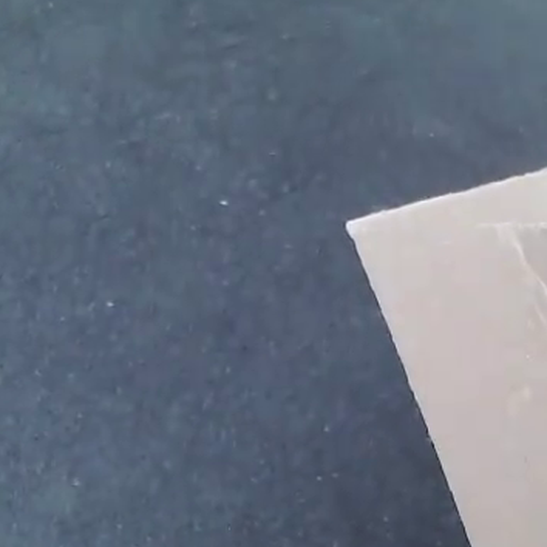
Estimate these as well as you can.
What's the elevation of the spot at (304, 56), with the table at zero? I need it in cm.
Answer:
0.0 centimeters
